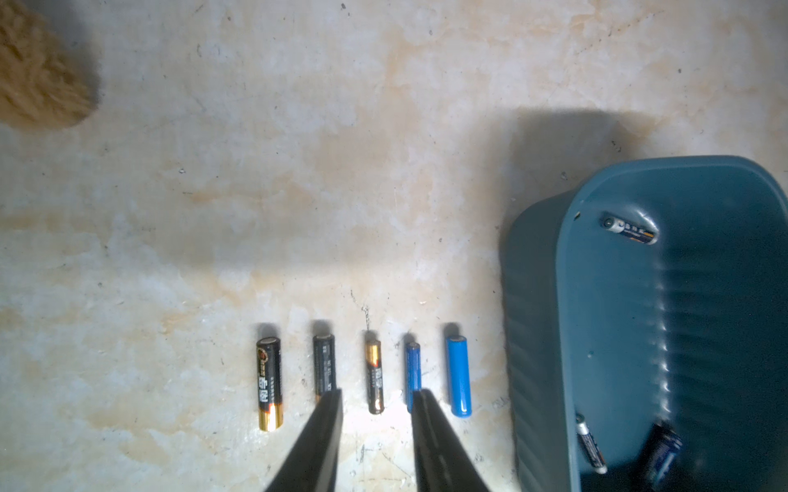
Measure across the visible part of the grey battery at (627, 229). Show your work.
True size ≈ 4.5 cm
Opposite edges: (602, 220), (656, 240)
Size in pixels = √((656 − 602)² + (240 − 220)²) = 58 px
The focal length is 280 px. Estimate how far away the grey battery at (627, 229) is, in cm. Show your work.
Distance from the camera = focal length × true size / size in pixels = 280 × 4.5 / 58 = 21.7 cm
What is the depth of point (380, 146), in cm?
18.7
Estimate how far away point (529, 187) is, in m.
0.205
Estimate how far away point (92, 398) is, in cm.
15.8
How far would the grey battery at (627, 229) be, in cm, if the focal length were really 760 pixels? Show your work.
Distance from the camera = focal length × true size / size in pixels = 760 × 4.5 / 58 = 59.0 cm
